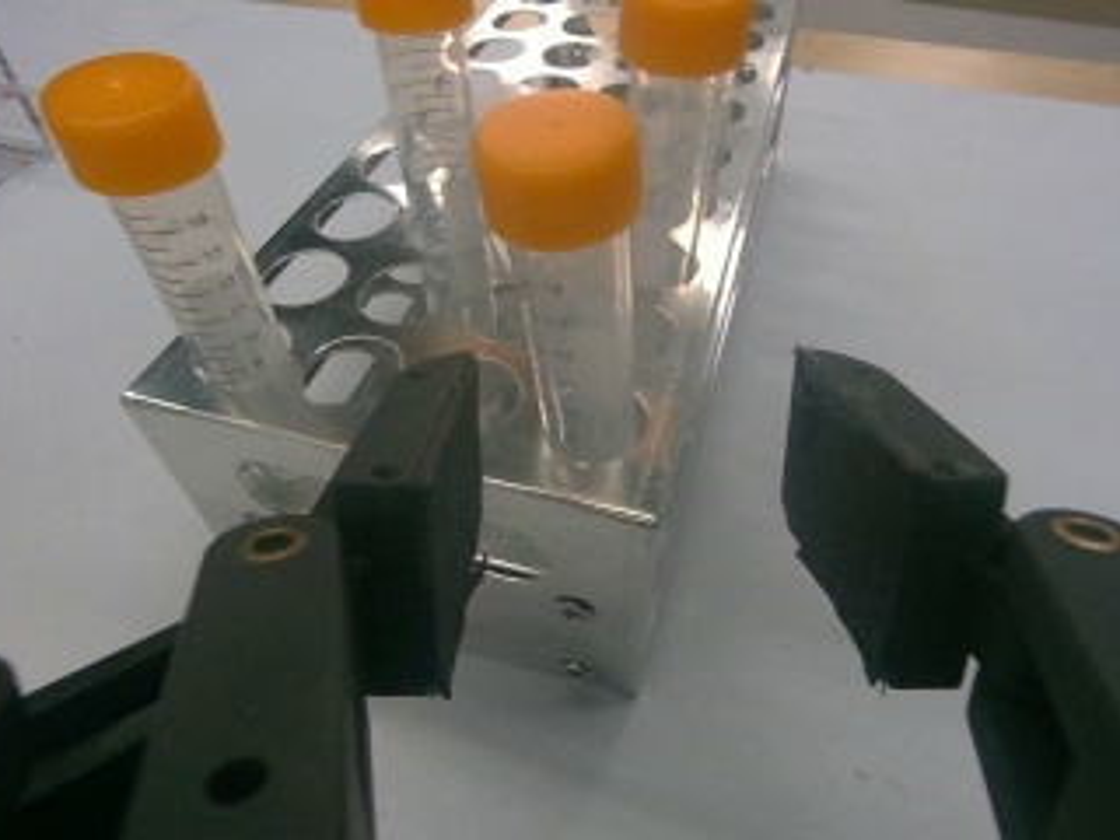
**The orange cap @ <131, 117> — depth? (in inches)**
About 3.9 in

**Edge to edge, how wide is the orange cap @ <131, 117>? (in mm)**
About 20 mm

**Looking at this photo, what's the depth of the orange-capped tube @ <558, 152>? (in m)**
About 0.091 m

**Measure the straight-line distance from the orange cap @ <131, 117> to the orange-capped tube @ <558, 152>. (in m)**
About 0.058 m

